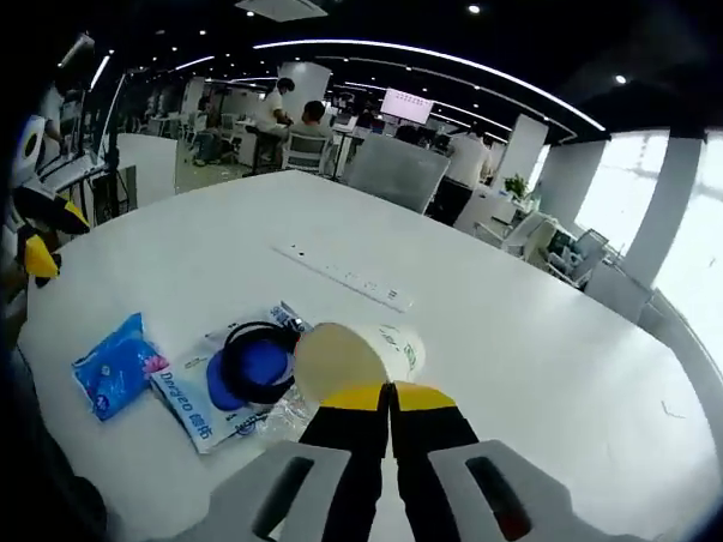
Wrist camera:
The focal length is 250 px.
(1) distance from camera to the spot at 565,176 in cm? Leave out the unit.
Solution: 337
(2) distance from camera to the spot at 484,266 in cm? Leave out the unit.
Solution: 70
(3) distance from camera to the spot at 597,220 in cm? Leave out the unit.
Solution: 231
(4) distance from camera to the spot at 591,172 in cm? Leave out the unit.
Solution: 259
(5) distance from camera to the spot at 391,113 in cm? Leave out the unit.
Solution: 281
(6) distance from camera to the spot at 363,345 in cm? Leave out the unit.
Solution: 13
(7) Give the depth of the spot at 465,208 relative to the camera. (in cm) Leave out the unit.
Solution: 272
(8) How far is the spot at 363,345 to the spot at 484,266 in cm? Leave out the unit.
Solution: 68
